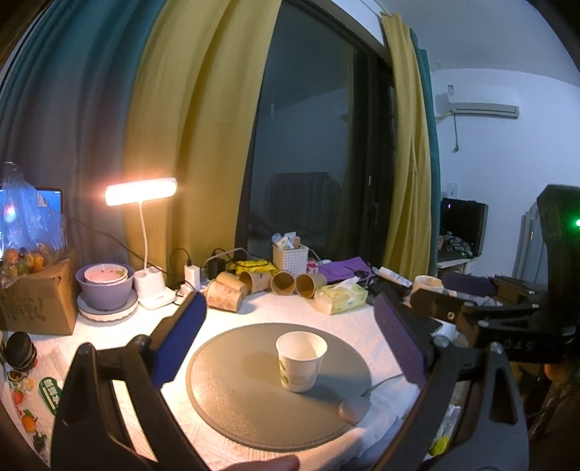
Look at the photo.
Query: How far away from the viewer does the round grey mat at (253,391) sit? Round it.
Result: Around 28 cm
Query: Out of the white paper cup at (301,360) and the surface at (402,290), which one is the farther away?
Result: The surface at (402,290)
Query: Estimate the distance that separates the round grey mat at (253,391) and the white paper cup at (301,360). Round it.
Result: Around 10 cm
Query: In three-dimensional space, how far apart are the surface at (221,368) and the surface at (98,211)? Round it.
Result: Around 48 cm
